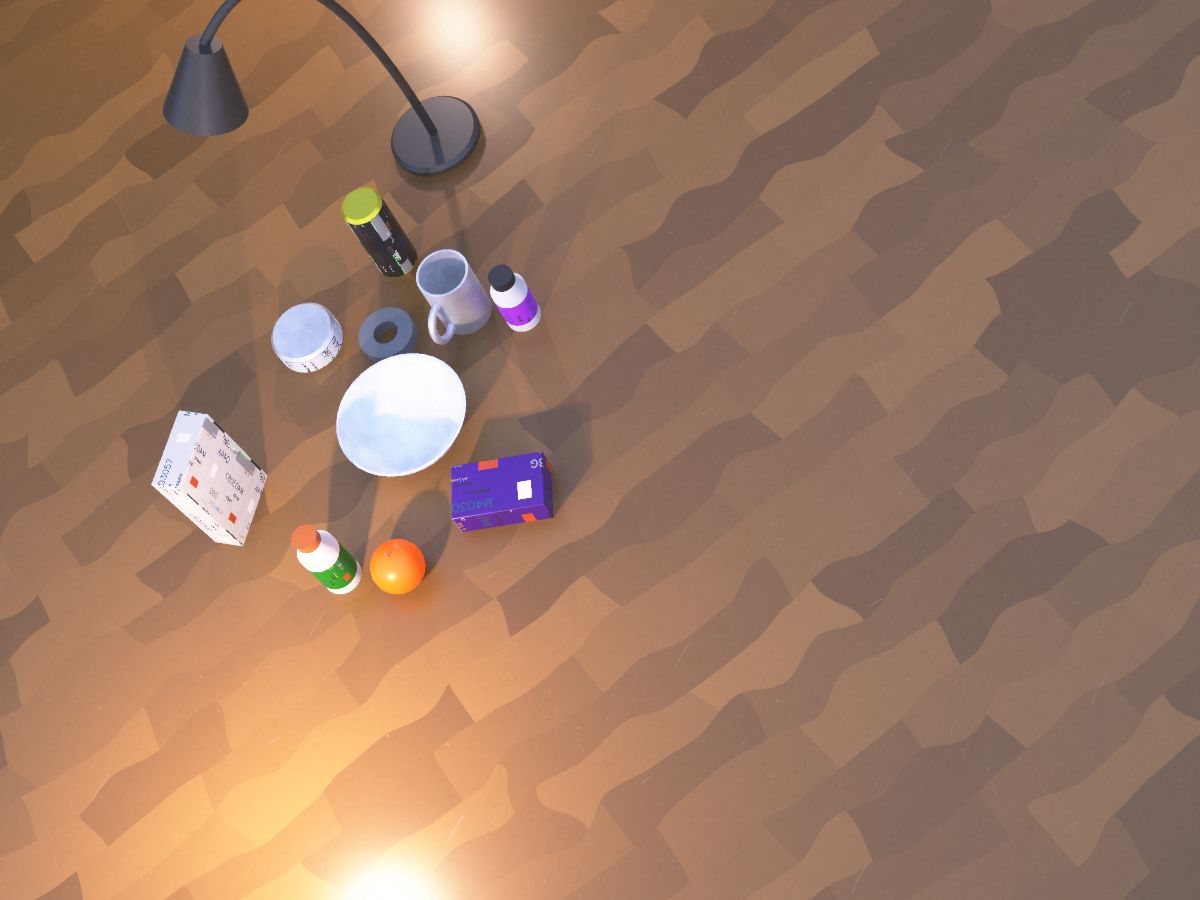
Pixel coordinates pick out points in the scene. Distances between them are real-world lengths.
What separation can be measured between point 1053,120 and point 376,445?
89.3 centimetres

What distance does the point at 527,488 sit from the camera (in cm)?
213.2

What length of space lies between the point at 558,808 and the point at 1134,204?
0.943 m

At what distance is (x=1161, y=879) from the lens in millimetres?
1810

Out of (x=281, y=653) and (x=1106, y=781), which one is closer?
(x=1106, y=781)

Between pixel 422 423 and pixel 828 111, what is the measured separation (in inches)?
24.75

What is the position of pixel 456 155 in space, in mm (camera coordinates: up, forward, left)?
(377, 2395, 184)

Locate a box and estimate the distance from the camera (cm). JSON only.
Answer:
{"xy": [501, 491], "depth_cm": 213.9}

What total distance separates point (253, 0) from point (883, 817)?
1465mm

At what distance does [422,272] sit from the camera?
88.37 inches

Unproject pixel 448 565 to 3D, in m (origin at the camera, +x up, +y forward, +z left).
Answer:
(-0.134, 2.160, 0.175)

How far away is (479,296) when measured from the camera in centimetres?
225.8

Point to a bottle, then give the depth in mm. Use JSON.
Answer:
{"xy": [326, 559], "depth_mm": 2106}

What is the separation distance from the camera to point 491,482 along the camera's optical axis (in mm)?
2148

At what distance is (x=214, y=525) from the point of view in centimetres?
219.2

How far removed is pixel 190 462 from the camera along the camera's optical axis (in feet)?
6.920

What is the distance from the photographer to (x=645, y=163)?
2.336m

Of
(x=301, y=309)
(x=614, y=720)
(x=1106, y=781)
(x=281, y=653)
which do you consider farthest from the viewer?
(x=301, y=309)

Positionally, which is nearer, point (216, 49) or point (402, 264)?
point (216, 49)
